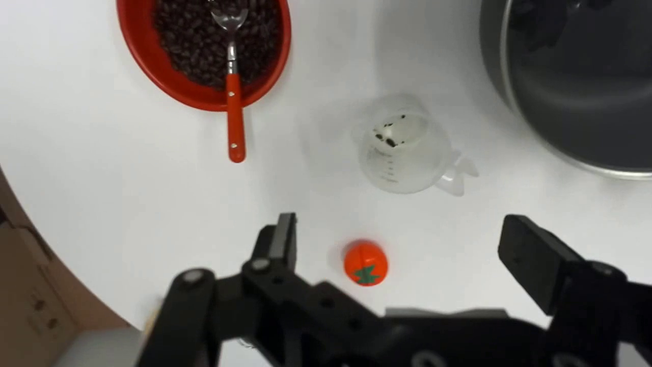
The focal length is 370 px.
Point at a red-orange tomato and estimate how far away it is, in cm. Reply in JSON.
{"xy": [365, 260], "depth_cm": 49.8}
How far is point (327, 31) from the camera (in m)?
0.392
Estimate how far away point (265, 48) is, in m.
0.377
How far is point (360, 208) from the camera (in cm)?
49.2
